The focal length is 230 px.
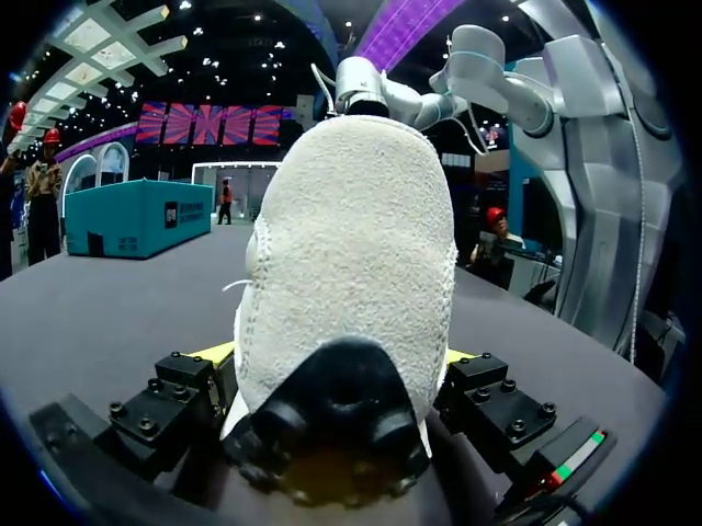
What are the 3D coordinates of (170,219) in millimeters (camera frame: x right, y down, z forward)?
(-360, -90, 382)

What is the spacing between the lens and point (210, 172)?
455.2 centimetres

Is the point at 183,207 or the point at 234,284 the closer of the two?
the point at 234,284

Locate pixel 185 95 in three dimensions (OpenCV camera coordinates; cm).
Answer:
(-378.3, -402.9, 351.2)

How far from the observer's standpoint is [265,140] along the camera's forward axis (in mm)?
4879

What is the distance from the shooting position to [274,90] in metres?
4.379

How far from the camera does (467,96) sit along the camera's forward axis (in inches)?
13.42

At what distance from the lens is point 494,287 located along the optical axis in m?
0.333

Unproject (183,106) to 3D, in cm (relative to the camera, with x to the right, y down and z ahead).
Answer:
(-383.3, -376.1, 363.7)

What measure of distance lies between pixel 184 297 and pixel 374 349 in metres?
0.233

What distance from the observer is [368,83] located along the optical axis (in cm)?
35.8

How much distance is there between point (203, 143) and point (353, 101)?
18.809ft

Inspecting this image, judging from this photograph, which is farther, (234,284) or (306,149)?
(234,284)

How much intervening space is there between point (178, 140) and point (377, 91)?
5882mm

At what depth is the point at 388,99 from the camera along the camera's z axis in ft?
1.337

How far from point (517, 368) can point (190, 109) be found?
646.8 centimetres

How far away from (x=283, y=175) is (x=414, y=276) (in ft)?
0.147

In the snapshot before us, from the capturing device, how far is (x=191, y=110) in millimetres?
3770

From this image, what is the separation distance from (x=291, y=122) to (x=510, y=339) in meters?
6.239

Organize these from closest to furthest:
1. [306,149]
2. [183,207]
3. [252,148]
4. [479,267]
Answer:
1. [306,149]
2. [183,207]
3. [479,267]
4. [252,148]

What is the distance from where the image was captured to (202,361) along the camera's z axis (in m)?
0.068

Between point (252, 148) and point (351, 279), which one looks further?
point (252, 148)

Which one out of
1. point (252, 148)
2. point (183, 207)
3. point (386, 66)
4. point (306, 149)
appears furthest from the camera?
point (252, 148)
